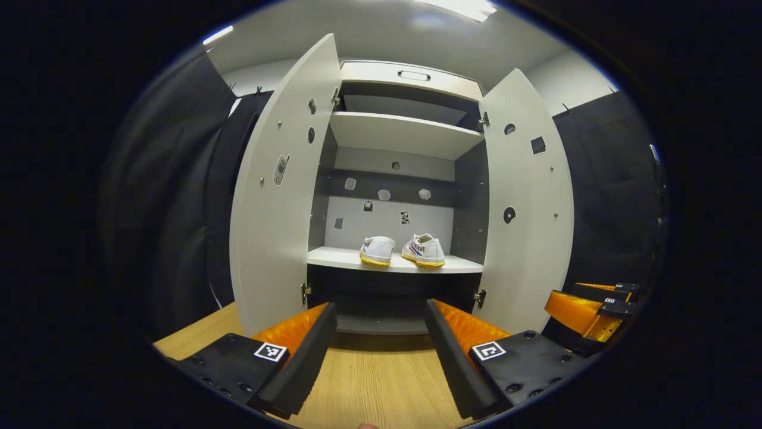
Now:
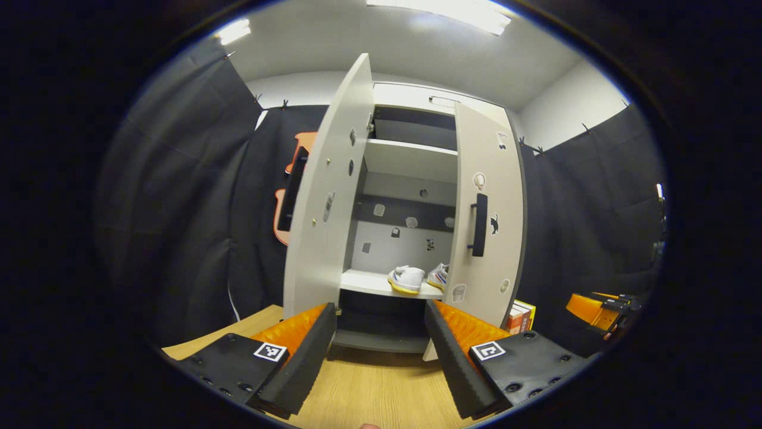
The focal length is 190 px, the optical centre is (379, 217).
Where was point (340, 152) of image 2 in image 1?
[296, 117]
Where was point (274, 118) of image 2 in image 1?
[248, 104]
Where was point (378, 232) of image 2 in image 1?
[350, 206]
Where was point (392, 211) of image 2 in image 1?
[364, 184]
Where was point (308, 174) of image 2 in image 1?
[254, 134]
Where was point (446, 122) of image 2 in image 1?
[416, 94]
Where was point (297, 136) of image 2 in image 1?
hidden
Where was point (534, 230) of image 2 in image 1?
hidden
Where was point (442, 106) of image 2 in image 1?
[412, 79]
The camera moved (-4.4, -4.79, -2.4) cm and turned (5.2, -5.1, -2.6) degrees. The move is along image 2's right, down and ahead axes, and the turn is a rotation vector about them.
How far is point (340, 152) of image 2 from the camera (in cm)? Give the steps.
In image 1: (296, 117)
Lens distortion: too large to triangulate
Estimated depth ≈ 33.0 cm
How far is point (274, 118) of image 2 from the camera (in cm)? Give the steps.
In image 1: (248, 104)
Lens distortion: too large to triangulate
Estimated depth ≈ 104.3 cm
